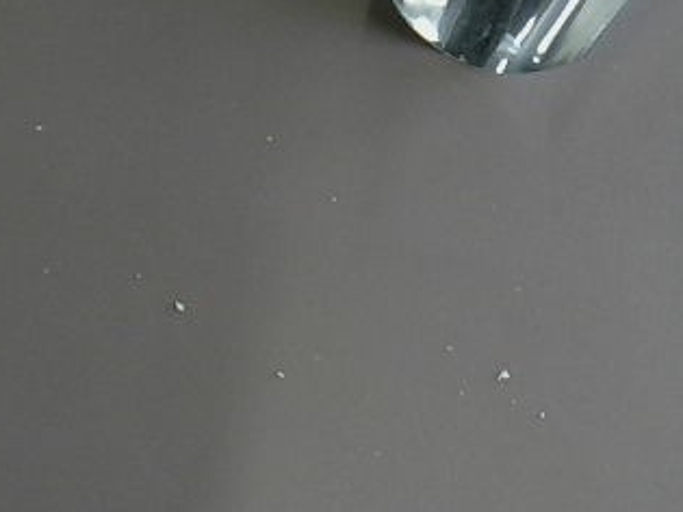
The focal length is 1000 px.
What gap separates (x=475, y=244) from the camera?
0.31m

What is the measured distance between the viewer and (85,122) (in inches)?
12.31

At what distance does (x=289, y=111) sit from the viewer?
30.9 cm

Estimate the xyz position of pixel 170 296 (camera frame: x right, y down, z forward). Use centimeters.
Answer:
(-5.2, 1.2, 31.2)

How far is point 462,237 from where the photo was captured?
307 mm

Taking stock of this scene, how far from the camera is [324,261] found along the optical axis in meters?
0.31

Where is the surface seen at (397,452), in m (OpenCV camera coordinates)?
(0.018, 0.061, 0.310)

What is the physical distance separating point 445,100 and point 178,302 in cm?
10.2

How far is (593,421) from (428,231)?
7.9 cm

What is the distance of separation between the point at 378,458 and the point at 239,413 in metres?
0.04

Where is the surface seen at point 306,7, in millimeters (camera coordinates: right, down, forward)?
(-10, -75, 309)

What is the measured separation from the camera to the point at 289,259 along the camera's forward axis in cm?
31.0

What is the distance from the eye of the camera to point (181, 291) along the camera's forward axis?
0.31 m

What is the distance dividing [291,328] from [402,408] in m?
0.04

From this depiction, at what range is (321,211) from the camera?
31.0 centimetres

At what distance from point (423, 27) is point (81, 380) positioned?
0.490ft

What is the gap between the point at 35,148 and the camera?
1.029ft
